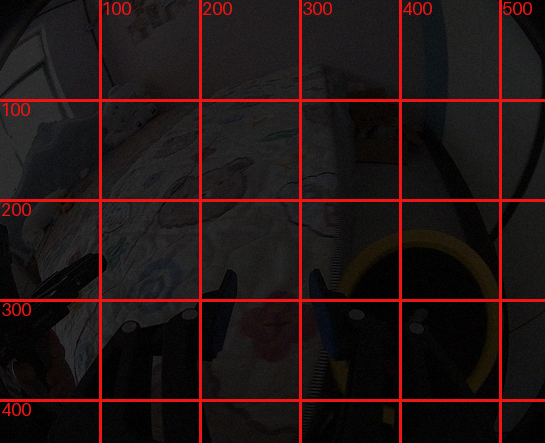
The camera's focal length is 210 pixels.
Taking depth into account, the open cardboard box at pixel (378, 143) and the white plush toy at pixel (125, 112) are 225.6 cm apart.
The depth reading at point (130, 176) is 68.4 cm.
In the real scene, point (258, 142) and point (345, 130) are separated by 25.2 cm, point to point.
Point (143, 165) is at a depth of 71.3 cm.
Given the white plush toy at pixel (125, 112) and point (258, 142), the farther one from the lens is the white plush toy at pixel (125, 112).
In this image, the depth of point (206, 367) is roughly 18.4 cm.
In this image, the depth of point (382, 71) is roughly 104.7 cm.
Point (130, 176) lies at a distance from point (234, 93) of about 86.8 cm.
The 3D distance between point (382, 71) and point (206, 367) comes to 171.2 cm.
